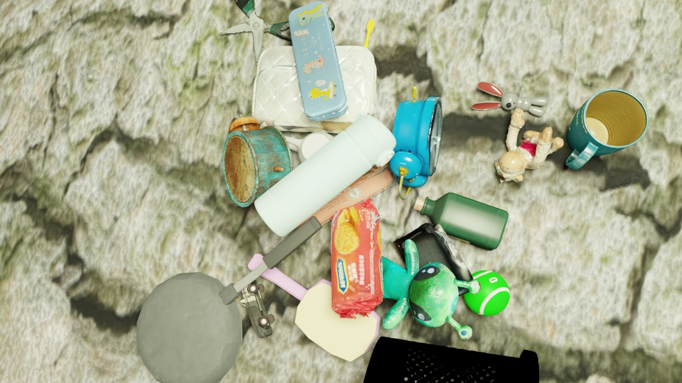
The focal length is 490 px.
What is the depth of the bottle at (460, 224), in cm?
72.9
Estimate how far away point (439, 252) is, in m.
0.703
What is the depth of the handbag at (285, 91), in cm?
76.8
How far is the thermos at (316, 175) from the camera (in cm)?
67.3
